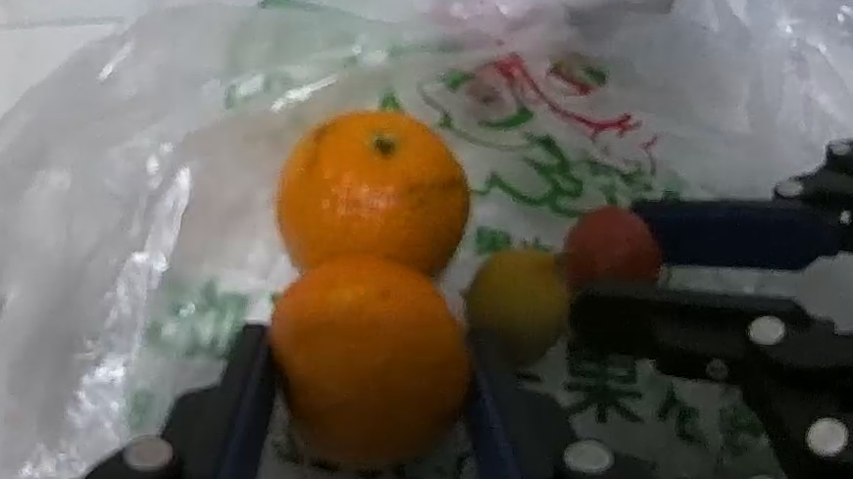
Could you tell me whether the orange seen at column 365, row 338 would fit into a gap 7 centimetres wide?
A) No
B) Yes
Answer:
B
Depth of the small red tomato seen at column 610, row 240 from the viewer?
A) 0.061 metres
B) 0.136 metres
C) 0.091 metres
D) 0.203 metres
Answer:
B
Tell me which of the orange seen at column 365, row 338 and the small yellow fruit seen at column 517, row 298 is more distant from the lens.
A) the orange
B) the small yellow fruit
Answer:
B
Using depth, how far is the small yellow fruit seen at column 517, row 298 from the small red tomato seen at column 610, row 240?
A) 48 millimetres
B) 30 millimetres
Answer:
B
